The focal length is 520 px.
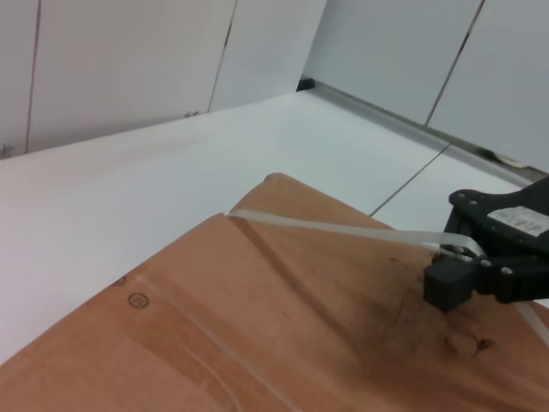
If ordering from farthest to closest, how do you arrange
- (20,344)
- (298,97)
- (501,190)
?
(298,97)
(501,190)
(20,344)

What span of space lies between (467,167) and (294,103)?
1.398 ft

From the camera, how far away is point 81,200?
659mm

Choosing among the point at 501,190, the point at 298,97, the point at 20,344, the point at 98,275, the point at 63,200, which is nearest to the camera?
the point at 20,344

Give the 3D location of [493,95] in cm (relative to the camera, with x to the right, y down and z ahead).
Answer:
(49.3, -24.7, 115.7)

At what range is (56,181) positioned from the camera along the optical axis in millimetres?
677

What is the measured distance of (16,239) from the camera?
1.843 feet

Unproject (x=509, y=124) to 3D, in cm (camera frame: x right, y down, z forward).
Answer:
(52.9, -18.3, 115.7)

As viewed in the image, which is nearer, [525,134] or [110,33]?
[110,33]

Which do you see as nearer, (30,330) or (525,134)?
(30,330)

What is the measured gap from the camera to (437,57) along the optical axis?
119.3 centimetres

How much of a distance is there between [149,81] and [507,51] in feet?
2.49

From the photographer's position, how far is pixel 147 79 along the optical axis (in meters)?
0.84

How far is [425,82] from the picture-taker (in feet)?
4.01

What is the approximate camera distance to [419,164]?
112.9cm

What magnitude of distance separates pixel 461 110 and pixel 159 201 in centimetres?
79.7

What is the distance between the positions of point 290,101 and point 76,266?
818 millimetres

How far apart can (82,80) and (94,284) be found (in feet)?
1.10

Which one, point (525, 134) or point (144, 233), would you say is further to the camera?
point (525, 134)

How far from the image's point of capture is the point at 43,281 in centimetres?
52.0

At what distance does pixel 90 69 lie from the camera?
735mm

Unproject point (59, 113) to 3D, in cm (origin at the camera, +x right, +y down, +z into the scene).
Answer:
(-29.0, -13.2, 73.2)

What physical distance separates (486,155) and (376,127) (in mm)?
275
